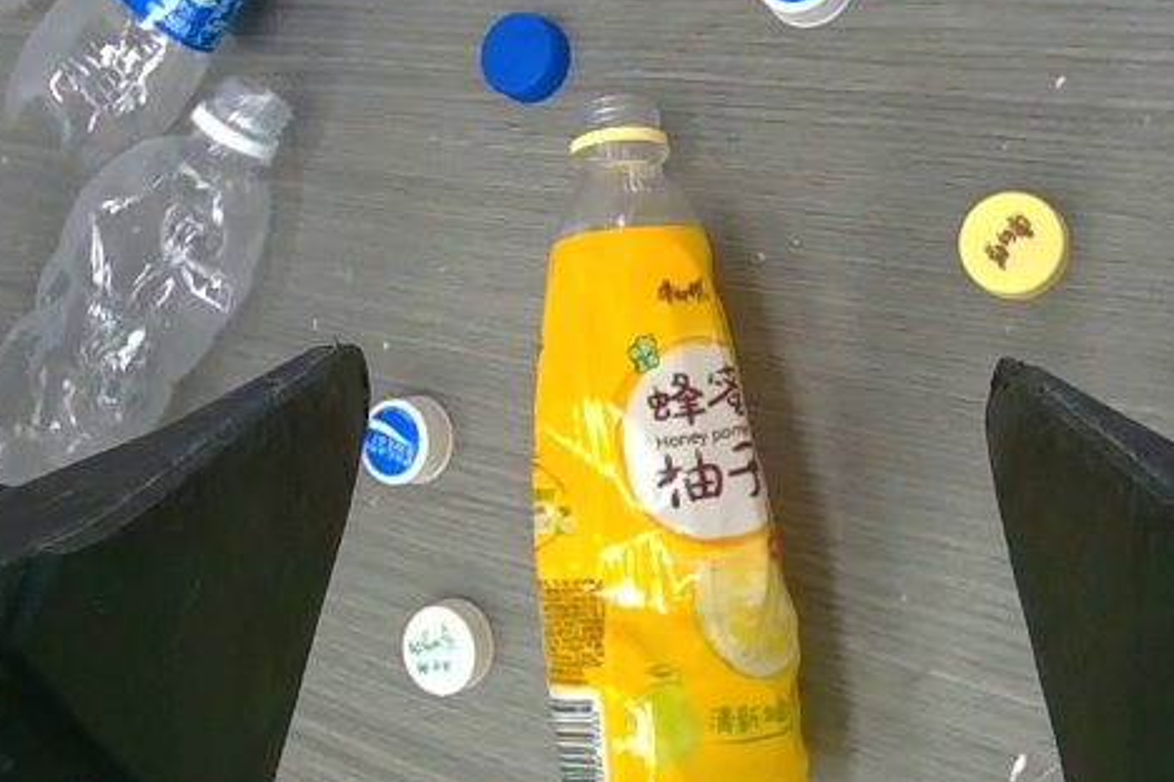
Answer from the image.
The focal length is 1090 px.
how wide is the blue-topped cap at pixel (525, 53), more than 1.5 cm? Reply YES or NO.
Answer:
YES
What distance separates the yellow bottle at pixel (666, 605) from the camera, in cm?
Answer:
Around 28.7 cm.
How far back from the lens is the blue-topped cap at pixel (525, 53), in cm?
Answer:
I'd say 37.4 cm.
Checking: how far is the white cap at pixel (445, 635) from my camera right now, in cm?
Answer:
Around 36.5 cm.
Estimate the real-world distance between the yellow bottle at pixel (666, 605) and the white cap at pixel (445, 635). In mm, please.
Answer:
Roughly 115 mm in a straight line.
